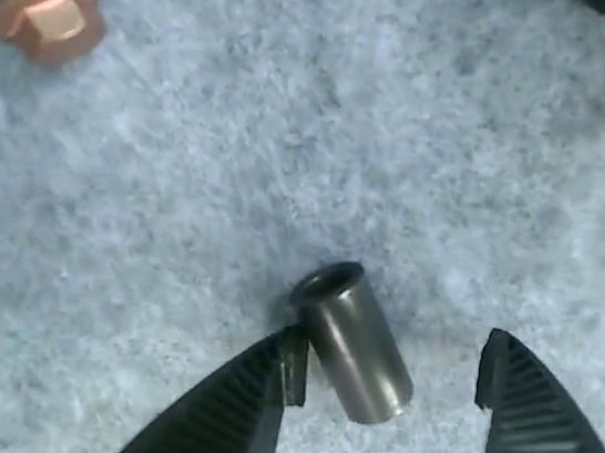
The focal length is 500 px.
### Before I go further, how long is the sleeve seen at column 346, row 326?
4.0 cm.

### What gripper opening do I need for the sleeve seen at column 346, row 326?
1.8 cm.

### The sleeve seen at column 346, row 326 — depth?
11.3 cm.

